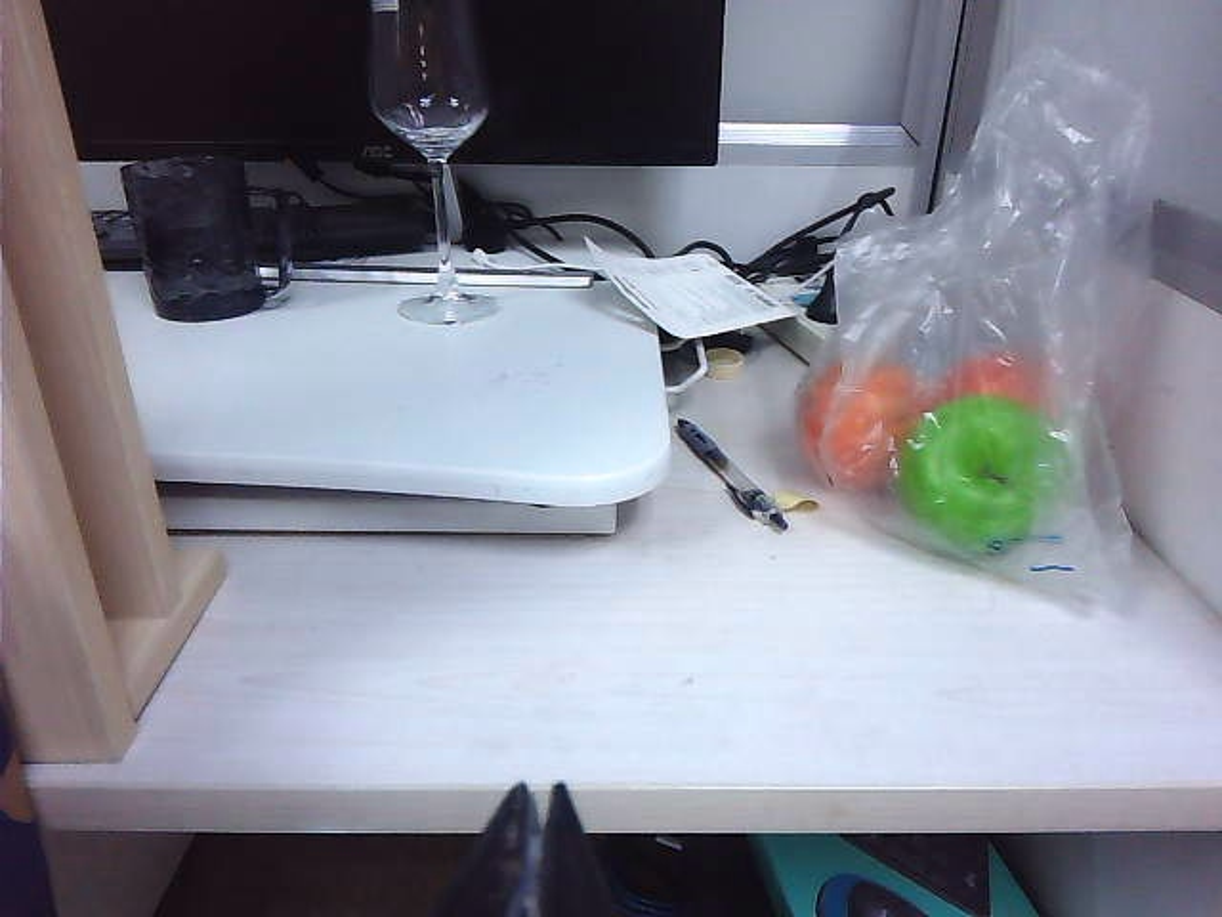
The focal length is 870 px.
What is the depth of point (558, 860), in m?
0.08
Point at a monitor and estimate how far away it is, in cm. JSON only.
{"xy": [596, 81], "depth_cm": 67.8}
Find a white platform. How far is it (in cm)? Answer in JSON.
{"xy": [537, 402], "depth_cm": 49.9}
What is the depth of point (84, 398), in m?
0.33
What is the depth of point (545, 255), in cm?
76.0
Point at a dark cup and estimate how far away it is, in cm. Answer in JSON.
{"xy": [188, 205], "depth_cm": 57.6}
